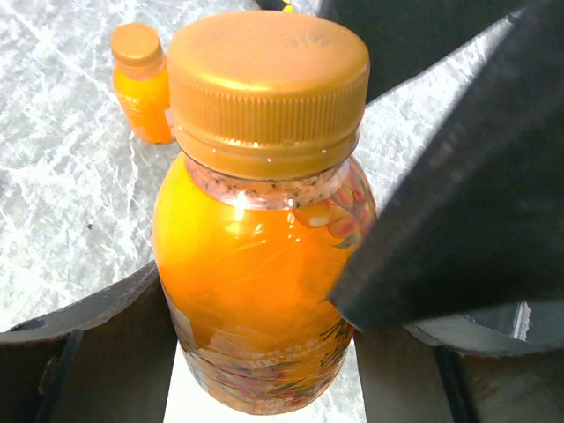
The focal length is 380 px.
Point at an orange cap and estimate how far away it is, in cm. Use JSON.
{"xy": [270, 68], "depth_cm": 6.4}
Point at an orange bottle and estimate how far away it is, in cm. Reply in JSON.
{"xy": [140, 72], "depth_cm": 32.2}
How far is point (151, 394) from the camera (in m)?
0.102
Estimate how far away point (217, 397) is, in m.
0.127
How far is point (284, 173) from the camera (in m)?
0.070
